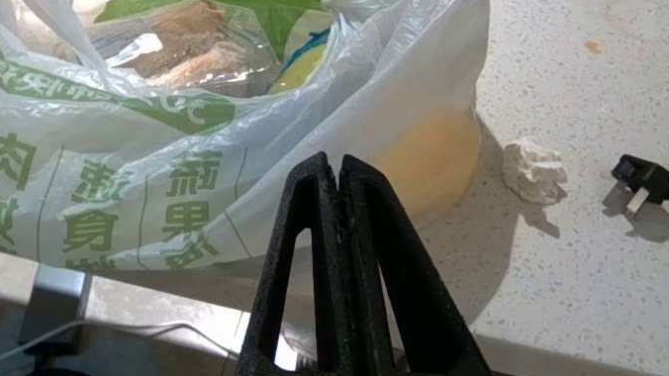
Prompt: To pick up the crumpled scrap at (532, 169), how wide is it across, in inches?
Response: That'd be about 1.6 in.

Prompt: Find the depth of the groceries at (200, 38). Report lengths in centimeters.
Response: That's 46.2 cm.

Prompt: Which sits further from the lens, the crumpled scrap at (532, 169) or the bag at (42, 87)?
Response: The crumpled scrap is farther.

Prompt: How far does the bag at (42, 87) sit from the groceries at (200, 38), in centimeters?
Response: Around 15.8 cm, point to point.

